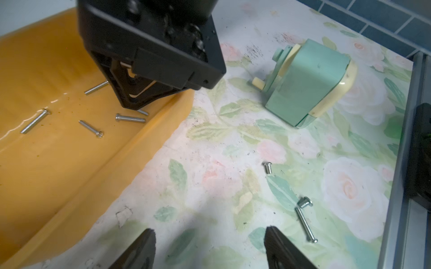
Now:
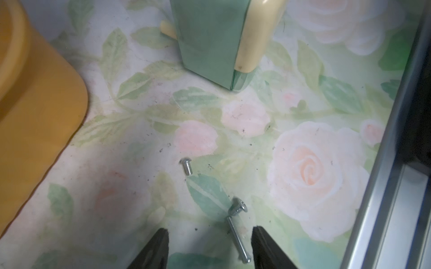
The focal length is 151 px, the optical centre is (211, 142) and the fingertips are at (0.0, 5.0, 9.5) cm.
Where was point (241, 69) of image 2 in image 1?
[313, 114]
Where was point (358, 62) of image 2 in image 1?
[371, 128]
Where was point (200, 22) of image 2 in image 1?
[300, 86]
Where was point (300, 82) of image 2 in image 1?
[336, 132]
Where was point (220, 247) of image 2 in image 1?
[292, 229]
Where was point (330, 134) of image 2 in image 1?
[359, 168]
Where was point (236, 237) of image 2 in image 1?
[305, 223]
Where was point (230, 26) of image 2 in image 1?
[318, 91]
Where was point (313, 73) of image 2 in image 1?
[344, 128]
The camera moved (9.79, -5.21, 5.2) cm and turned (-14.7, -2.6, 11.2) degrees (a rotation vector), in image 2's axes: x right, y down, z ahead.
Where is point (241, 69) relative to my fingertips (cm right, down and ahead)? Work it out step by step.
In image 1: (313, 114)
Lens distortion: small
Without the rotation = (313, 114) rotated by (14.7, 2.6, -11.2) degrees = (323, 46)
Shift in x = 323 - 241 = 82 px
Pixels from centre = 323 - 211 = 112 px
Depth = (focal length * move right - pixels from centre * move ahead) / shift = (151 * 9.79 - 112 * 5.2) / 82 = (1478.29 - 582.4) / 82 = 895.89 / 82 = 10.9 cm
Right of the camera ~ 2.2 cm
Down from the camera ~ -5.0 cm
Offset = (right, down, depth) - fingertips = (2.2, -5.0, 10.9) - (0.0, 5.0, 9.5) = (2.2, -10.0, 1.4) cm
Between the fingers? no
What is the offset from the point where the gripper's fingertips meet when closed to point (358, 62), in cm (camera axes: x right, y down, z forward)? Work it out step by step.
In image 1: (371, 128)
Lens distortion: small
Without the rotation = (371, 128) rotated by (14.7, 2.6, -11.2) degrees = (392, 48)
Shift in x = 392 - 358 = 34 px
Pixels from centre = 392 - 211 = 181 px
Depth = (focal length * move right - pixels from centre * move ahead) / shift = (151 * 9.79 - 181 * 5.2) / 34 = (1478.29 - 941.2) / 34 = 537.09 / 34 = 15.8 cm
Right of the camera ~ 15.4 cm
Down from the camera ~ -7.9 cm
Offset = (right, down, depth) - fingertips = (15.4, -7.9, 15.8) - (0.0, 5.0, 9.5) = (15.4, -12.9, 6.3) cm
Between the fingers? no
